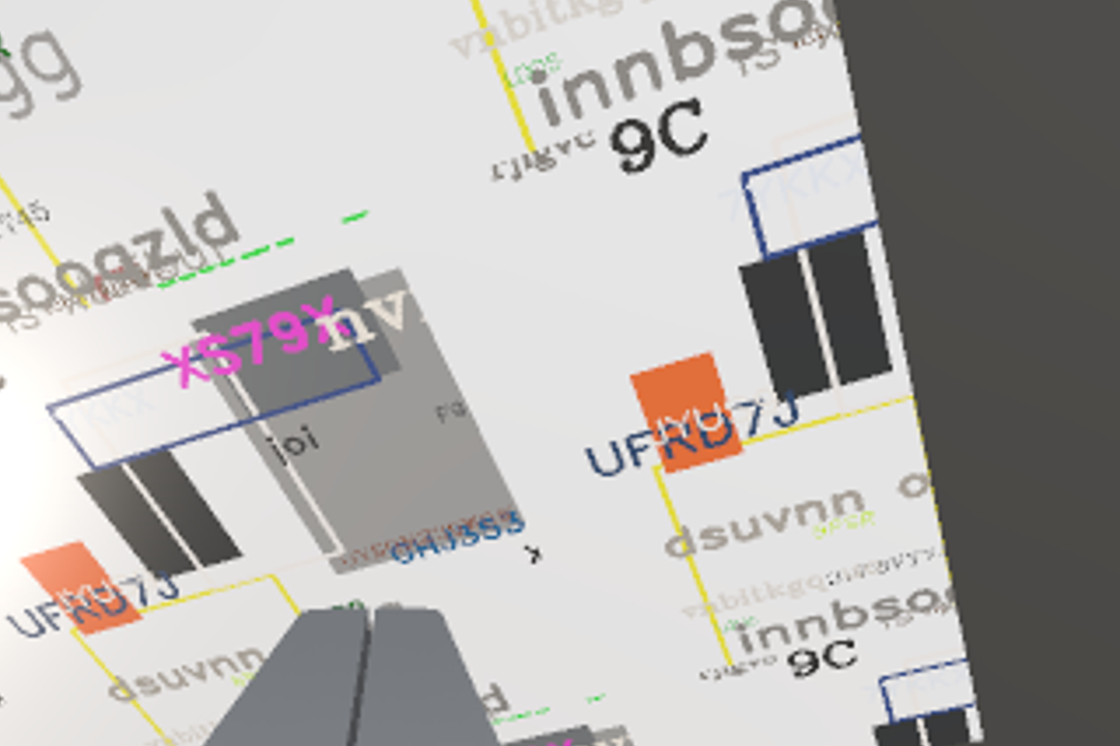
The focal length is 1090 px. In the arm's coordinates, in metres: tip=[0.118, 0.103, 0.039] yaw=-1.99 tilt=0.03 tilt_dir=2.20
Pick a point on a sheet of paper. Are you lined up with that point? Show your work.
Sheet of paper: pixel (159, 106)
Where the gripper would land: (411, 269)
Error right in the image ≈ -0.035 m
Error up in the image ≈ 0.026 m
Image right, in the arm's axes = (cos(yaw), sin(yaw)) = (cos(-1.99), sin(-1.99)) = (-0.407, -0.913)
Image up, in the arm's axes = (-sin(yaw), cos(yaw)) = (0.913, -0.407)
Move = error right · image right + error up · image up = -0.035 · (-0.407, -0.913) + 0.026 · (0.913, -0.407) = (0.038, 0.021) m
New position = tip + move = (0.118, 0.103) + (0.038, 0.021) = (0.156, 0.124) m
Distance to move = √(0.038² + 0.021²) = 0.043 m
Lined up (within 0.02 m)? 0.043 ≥ 0.02, so no
